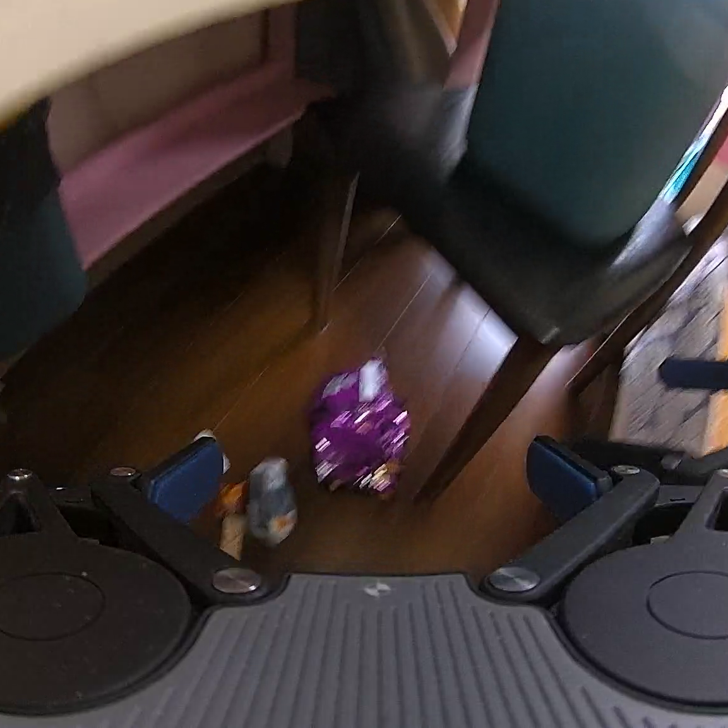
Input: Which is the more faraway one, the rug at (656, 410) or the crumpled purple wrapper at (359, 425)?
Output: The crumpled purple wrapper is further.
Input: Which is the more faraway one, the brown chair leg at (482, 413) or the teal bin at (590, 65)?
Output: The brown chair leg is further.
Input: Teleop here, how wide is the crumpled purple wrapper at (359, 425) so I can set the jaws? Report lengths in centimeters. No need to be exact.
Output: Around 15 centimeters across.
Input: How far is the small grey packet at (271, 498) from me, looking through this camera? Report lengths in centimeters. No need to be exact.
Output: About 62 centimeters.
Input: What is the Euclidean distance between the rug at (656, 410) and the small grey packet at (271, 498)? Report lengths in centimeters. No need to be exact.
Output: About 52 centimeters apart.
